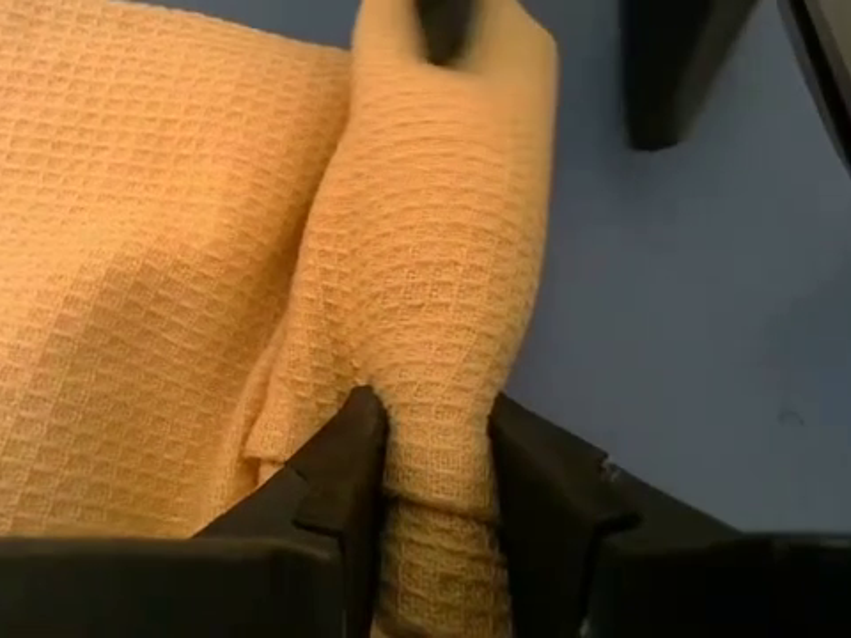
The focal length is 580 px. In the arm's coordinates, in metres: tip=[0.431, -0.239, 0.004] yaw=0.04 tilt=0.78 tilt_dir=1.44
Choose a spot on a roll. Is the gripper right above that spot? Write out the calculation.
Roll: at (431, 417)
Where the gripper would land: (423, 424)
Gap right in the image ≈ -0.003 m
Gap up in the image ≈ -0.003 m
Image right, in the arm's axes = (cos(yaw), sin(yaw)) = (cos(0.04), sin(0.04)) = (0.999, 0.040)
Image up, in the arm's axes = (-sin(yaw), cos(yaw)) = (-0.040, 0.999)
Move = gap right × image right + gap up × image up = -0.003 × (0.999, 0.040) + (-0.003) × (-0.040, 0.999) = (-0.003, -0.003) m
Goal = tip + move = (0.431, -0.239) + (-0.003, -0.003) = (0.428, -0.242) m
Length of the move = √((-0.003)² + (-0.003)²) = 0.004 m
Lined up (within 0.02 m)? 0.004 < 0.02, so yes
